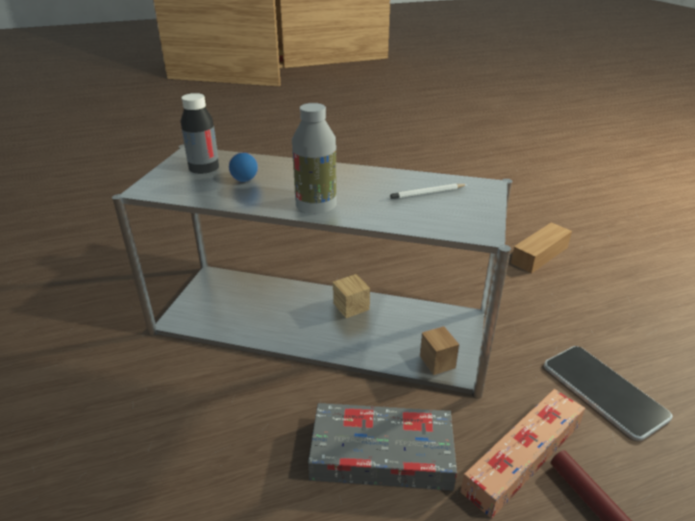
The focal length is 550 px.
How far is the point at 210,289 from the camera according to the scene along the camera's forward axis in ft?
3.152

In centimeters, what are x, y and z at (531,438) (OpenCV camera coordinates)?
(22.2, 21.6, 67.2)

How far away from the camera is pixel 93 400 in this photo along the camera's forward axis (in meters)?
0.768

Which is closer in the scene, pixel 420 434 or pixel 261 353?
pixel 420 434

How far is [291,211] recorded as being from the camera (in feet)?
2.322

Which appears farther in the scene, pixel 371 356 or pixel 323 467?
pixel 371 356

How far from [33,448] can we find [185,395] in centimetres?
19.4

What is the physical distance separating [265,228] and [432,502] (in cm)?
67.3

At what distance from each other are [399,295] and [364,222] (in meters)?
0.306

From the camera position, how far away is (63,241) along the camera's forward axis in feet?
3.639

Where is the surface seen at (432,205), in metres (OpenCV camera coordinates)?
(0.111, -0.073, 0.722)

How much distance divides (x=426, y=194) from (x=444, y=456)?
0.334 metres

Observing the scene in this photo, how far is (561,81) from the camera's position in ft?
6.613

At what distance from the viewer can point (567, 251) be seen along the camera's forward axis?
107.9 centimetres

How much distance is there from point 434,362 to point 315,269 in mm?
333

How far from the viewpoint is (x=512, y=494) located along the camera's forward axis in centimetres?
64.5

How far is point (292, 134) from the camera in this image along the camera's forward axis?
1591 mm

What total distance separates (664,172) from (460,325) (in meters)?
0.845

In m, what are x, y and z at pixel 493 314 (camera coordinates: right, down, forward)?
(0.181, 0.067, 0.685)

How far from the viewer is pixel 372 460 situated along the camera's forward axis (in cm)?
64.7
